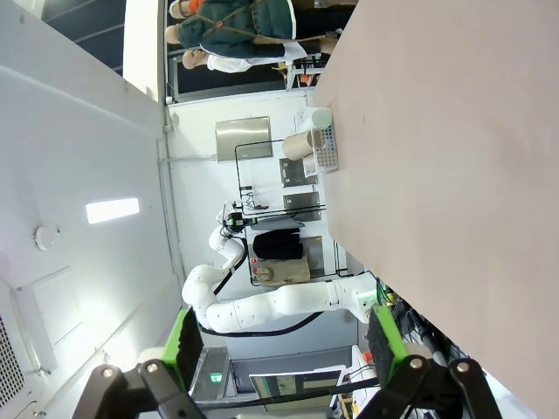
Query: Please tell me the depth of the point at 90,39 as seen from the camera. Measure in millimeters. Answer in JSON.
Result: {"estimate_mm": 3496}
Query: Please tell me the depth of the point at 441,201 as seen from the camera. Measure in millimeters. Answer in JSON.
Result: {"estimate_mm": 388}
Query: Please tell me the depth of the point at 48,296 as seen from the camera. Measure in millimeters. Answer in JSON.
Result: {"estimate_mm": 1603}
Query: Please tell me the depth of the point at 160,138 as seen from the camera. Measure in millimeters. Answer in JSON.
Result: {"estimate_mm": 3998}
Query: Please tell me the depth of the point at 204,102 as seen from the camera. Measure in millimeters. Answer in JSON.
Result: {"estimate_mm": 4144}
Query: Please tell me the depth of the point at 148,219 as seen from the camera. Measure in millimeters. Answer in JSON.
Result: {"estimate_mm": 3571}
